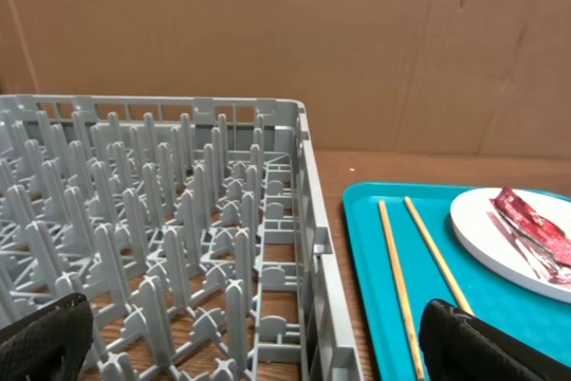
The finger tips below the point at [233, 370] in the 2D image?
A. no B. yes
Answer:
A
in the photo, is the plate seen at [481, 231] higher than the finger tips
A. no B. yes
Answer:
B
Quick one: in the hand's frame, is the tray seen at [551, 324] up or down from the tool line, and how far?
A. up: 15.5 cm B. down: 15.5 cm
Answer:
B
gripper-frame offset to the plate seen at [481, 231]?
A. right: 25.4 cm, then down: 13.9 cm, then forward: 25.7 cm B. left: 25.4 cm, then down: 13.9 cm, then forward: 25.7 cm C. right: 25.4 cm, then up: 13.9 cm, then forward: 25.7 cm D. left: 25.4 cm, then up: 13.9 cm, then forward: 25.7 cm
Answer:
A
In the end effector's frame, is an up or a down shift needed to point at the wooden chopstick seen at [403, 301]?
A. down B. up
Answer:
A
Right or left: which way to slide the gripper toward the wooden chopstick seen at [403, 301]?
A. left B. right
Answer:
B
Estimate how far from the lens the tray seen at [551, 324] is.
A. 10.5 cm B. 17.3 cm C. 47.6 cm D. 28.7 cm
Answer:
D
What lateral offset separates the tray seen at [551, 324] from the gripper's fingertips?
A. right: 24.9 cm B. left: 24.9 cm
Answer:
A
